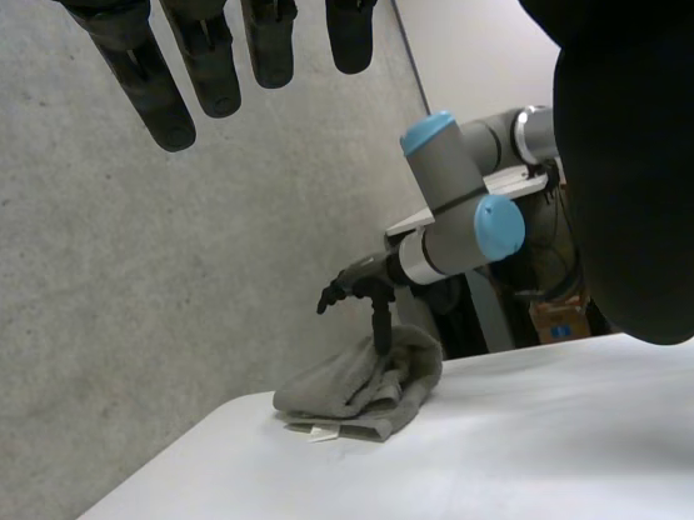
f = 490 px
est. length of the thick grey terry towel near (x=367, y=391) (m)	0.210
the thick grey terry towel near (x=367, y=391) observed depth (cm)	62.4
